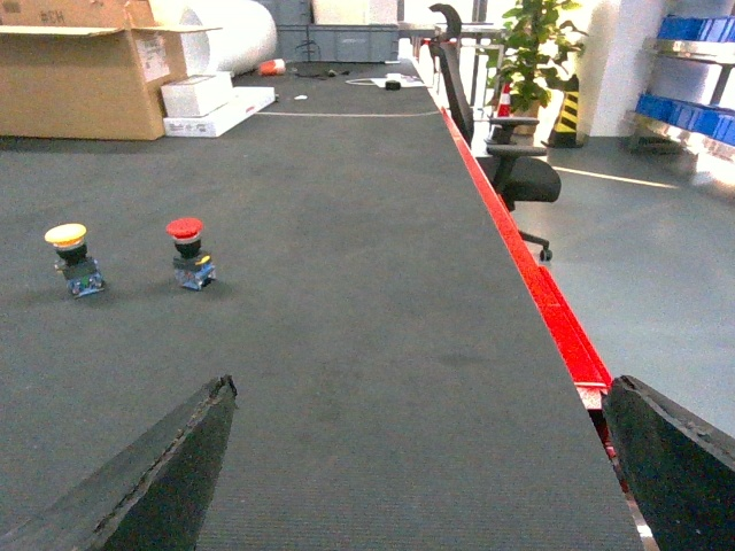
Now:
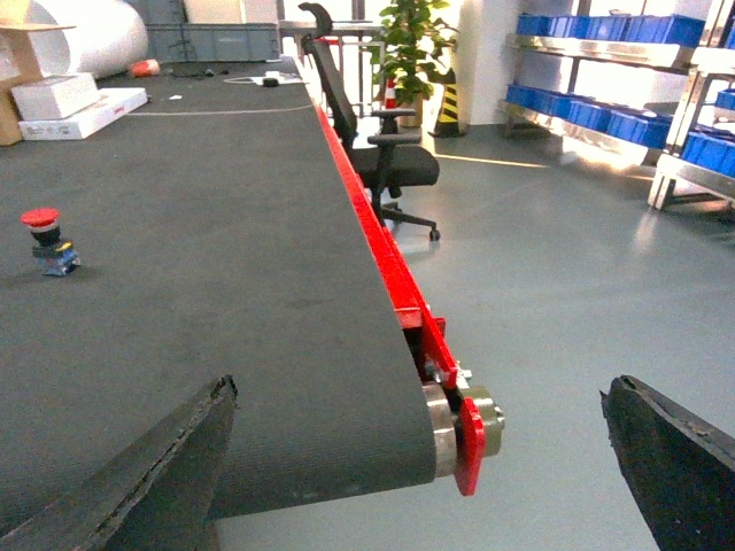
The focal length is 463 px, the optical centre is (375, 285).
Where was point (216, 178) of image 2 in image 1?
[346, 188]
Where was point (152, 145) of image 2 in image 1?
[280, 147]
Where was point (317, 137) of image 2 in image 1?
[448, 148]
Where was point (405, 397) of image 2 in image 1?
[608, 521]
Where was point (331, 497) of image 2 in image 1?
out of view
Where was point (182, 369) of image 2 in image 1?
[326, 431]
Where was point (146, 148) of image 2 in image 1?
[275, 150]
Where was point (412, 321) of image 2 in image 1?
[596, 402]
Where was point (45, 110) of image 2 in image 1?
[187, 108]
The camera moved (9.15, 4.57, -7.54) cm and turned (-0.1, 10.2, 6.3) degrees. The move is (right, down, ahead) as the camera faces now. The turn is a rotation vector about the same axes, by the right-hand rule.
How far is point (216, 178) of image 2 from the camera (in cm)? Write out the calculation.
Match in image 1: (346, 188)
Lens distortion: small
Without the rotation = (346, 188) rotated by (0.1, -10.2, -6.3) degrees = (251, 193)
Shift in x = 251 − 216 = 35 px
Pixels from centre = 251 − 375 = -124 px
Depth = (focal length × move right − pixels from centre × move ahead) ÷ shift = (463 × 9.15 − (-124) × (-7.54)) ÷ 35 = (4236.45 − 934.96) ÷ 35 = 3301.49 ÷ 35 = 94.3 cm
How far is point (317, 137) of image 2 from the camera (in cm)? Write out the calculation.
Match in image 1: (448, 148)
Lens distortion: small
Without the rotation = (448, 148) rotated by (0.1, -10.2, -6.3) degrees = (350, 146)
Shift in x = 350 − 317 = 33 px
Pixels from centre = 350 − 375 = -25 px
Depth = (focal length × move right − pixels from centre × move ahead) ÷ shift = (463 × 9.15 − (-25) × (-7.54)) ÷ 33 = (4236.45 − 188.5) ÷ 33 = 4047.95 ÷ 33 = 122.7 cm
